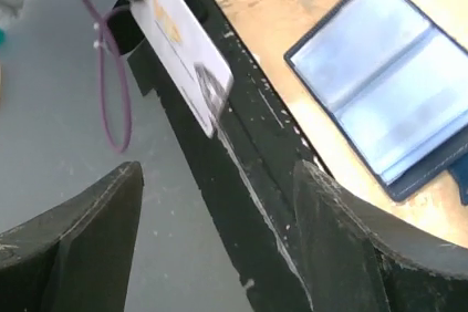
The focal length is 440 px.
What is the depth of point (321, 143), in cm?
34.9
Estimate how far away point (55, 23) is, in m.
0.653
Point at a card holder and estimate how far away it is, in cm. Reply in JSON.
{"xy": [412, 101], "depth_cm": 30.1}
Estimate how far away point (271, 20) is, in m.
0.409
